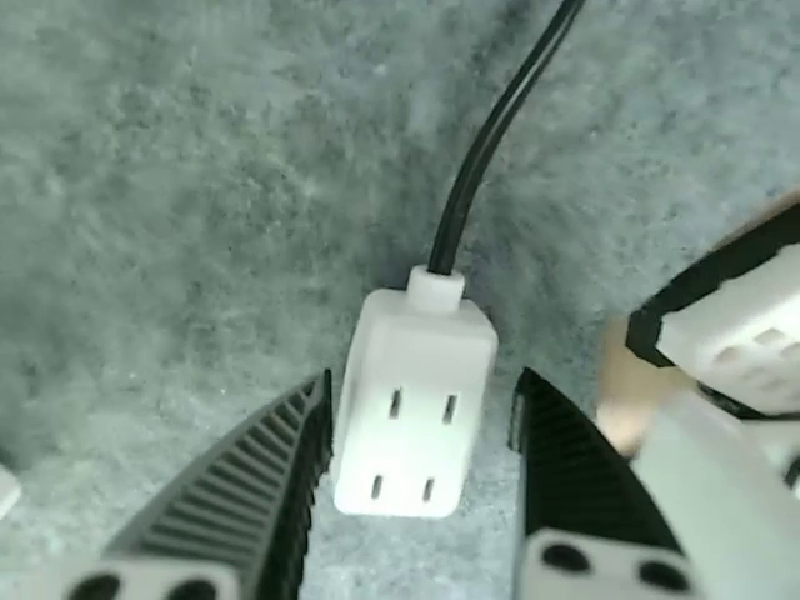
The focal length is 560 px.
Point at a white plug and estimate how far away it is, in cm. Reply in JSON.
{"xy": [423, 350], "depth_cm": 11.6}
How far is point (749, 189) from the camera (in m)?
0.13
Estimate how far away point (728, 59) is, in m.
0.12
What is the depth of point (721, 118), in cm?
12.3
